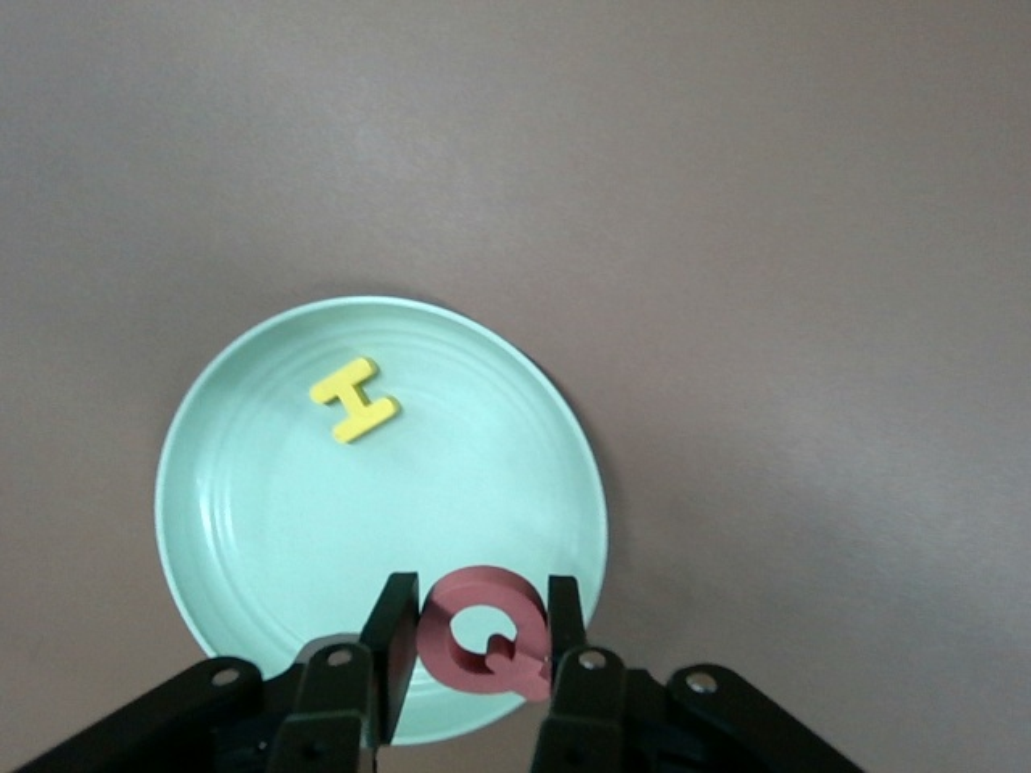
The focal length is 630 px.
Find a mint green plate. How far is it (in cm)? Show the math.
Pixel: (287, 524)
Edges: (157, 514), (583, 434)
Size in the image = √((583 - 157)² + (514 - 434)²) = 433 px
Actual size ≈ 19.3 cm
Distance from the camera = focal length · actual size / size in the image = 630 · 19.3 / 433 = 28.1 cm
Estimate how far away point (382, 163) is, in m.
0.279
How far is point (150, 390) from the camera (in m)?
0.299
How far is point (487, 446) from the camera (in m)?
0.283
